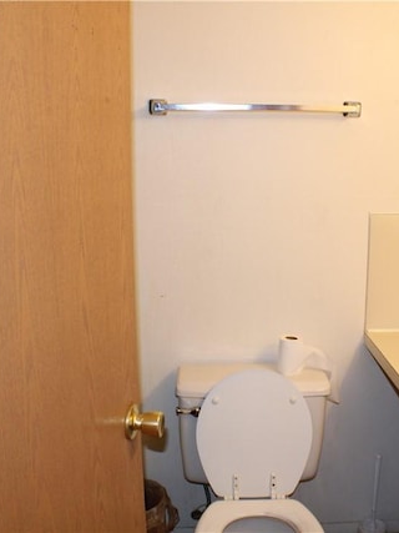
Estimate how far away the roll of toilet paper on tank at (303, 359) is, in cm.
195.6
